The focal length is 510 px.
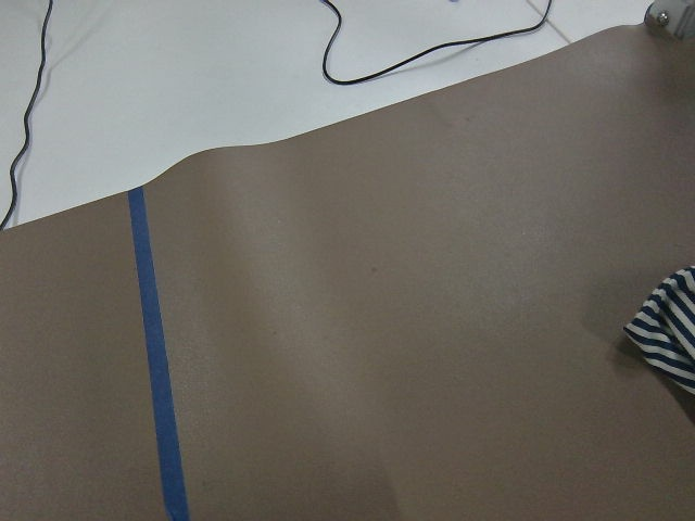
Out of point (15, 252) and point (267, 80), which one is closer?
point (15, 252)

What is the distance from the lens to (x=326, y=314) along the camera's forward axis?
10.35 inches

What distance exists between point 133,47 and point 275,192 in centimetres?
41.1

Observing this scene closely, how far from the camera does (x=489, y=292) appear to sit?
0.850 ft

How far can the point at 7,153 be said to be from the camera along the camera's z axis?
0.519m

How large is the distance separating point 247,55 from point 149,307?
0.384 meters

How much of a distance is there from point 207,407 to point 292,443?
46 millimetres

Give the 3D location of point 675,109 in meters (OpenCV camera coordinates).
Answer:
(0.202, -0.095, 0.310)

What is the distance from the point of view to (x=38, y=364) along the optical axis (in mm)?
267

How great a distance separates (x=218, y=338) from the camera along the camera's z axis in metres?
0.262

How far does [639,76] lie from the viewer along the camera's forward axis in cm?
32.8

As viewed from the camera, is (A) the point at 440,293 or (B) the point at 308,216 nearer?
(A) the point at 440,293

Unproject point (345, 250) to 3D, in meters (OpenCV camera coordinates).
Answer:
(-0.001, -0.007, 0.283)

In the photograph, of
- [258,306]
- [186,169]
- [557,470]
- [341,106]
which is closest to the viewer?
[557,470]

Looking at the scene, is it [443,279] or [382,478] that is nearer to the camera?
[382,478]

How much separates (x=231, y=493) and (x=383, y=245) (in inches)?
5.69

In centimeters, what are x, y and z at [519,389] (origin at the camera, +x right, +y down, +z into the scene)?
(7.9, 5.8, 23.2)

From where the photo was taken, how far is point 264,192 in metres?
0.312

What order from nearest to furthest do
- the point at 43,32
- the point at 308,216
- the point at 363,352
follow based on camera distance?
the point at 363,352
the point at 308,216
the point at 43,32

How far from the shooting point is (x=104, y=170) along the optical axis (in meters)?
0.491

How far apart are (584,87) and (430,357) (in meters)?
0.214

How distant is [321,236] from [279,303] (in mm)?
47

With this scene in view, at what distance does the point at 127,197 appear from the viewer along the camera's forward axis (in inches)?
12.71
